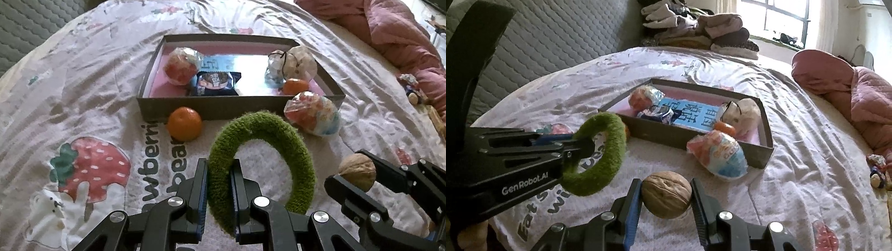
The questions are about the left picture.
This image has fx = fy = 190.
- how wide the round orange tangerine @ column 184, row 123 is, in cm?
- 4.0 centimeters
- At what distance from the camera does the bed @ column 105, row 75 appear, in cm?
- 30.4 centimeters
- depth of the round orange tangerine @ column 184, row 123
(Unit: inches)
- 8.3 inches
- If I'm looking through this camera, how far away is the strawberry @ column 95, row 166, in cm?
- 17.5 centimeters
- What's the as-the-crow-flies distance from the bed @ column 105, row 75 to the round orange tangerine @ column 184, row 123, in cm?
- 21.2 centimeters
